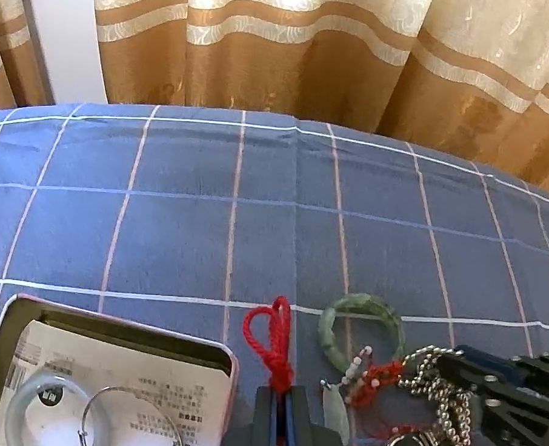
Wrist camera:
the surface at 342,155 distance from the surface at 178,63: 488 millimetres
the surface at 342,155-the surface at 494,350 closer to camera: The surface at 494,350
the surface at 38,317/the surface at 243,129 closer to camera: The surface at 38,317
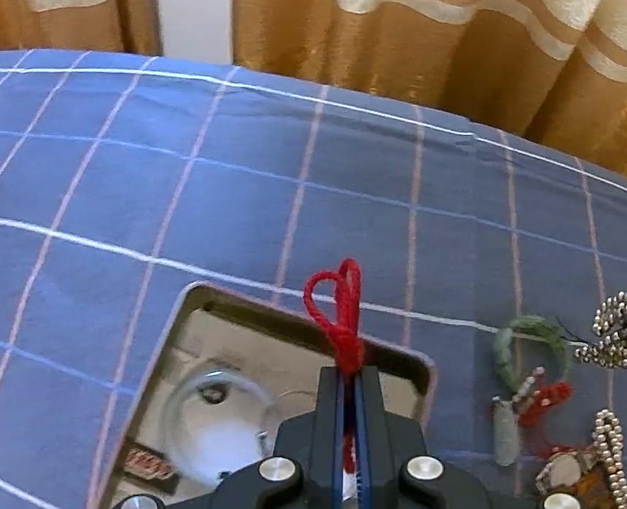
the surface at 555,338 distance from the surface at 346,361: 248 millimetres
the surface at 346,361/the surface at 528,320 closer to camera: The surface at 346,361
